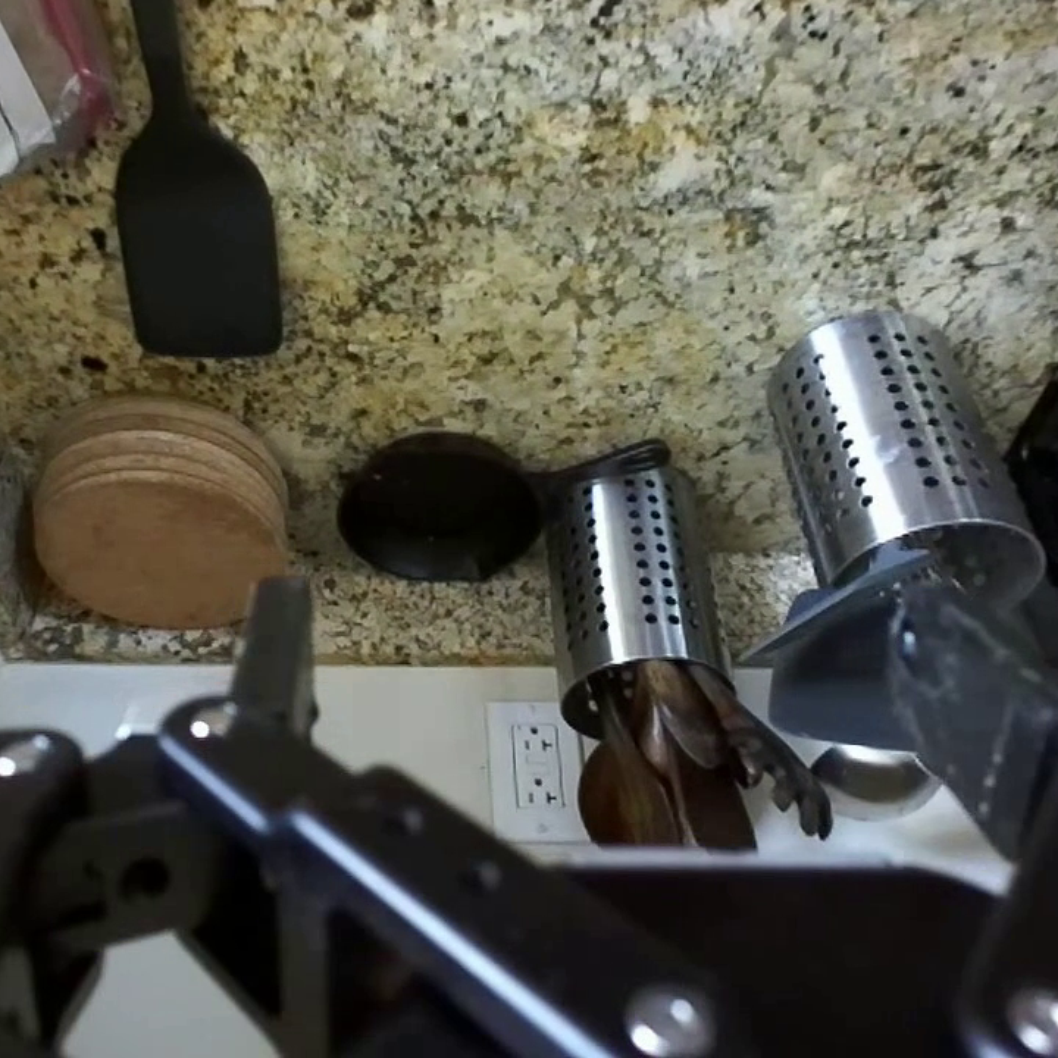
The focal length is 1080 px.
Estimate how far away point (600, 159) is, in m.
0.617
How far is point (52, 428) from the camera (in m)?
0.797
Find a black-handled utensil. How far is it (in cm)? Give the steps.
Pixel: (194, 207)
Edges: (115, 187), (257, 171)
Size in the image = sqrt((257 - 115)^2 + (187 - 171)^2) = 143 px
Real size: about 8.4 cm
Depth = focal length * real size / size in the image = 1080 * 8.4 / 143 = 63.4 cm
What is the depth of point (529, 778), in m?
0.812
